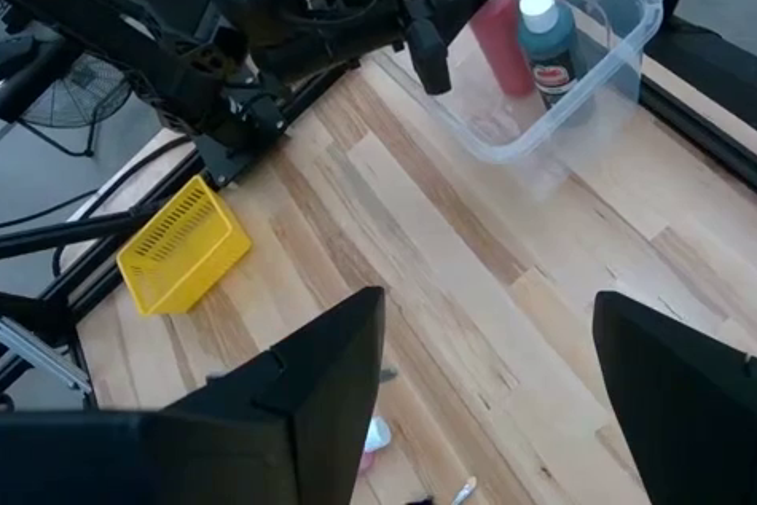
Is the fingertip distance to the bottle located at column 504, row 40 shorter than 90 cm? (yes/no) Yes
